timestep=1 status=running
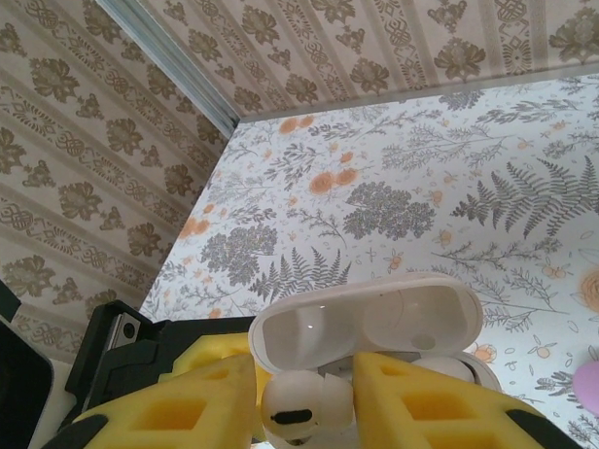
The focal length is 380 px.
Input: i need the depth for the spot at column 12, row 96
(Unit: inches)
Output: 21.9
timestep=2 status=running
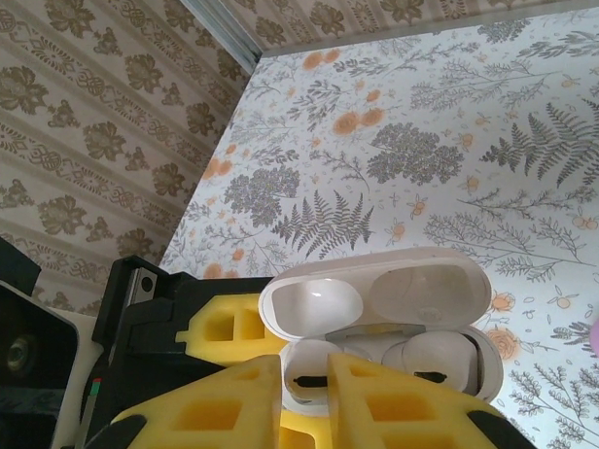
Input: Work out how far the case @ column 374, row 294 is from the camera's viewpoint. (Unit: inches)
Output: 3.9
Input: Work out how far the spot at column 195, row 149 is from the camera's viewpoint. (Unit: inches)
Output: 30.6
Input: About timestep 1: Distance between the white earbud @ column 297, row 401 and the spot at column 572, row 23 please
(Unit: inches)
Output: 21.7
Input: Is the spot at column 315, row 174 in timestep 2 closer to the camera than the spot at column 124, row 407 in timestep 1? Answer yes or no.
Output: No
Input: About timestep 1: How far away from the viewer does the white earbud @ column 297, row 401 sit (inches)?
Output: 3.4
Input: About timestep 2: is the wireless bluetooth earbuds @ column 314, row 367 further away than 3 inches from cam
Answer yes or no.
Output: Yes
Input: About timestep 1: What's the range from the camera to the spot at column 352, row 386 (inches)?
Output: 3.6
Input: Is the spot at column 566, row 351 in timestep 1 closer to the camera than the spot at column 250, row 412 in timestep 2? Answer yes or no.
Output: No
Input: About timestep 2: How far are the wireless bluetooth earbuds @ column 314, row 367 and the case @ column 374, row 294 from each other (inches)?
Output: 1.0
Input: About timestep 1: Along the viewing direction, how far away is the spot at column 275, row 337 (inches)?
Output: 4.0
